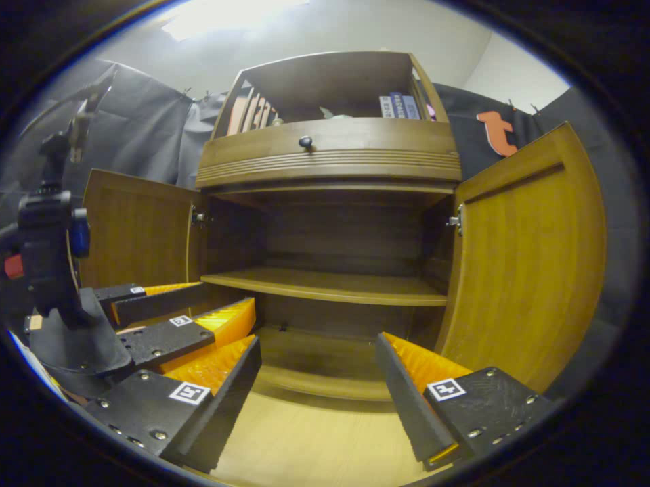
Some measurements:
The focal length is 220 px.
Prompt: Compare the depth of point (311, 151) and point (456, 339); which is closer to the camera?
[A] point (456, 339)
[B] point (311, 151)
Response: [A] point (456, 339)

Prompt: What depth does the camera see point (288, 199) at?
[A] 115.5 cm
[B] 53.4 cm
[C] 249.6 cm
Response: [B] 53.4 cm

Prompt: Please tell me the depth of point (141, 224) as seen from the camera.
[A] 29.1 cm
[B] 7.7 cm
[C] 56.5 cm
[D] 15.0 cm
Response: [A] 29.1 cm

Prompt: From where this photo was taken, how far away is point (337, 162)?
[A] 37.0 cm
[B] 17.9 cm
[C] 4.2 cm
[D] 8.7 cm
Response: [A] 37.0 cm

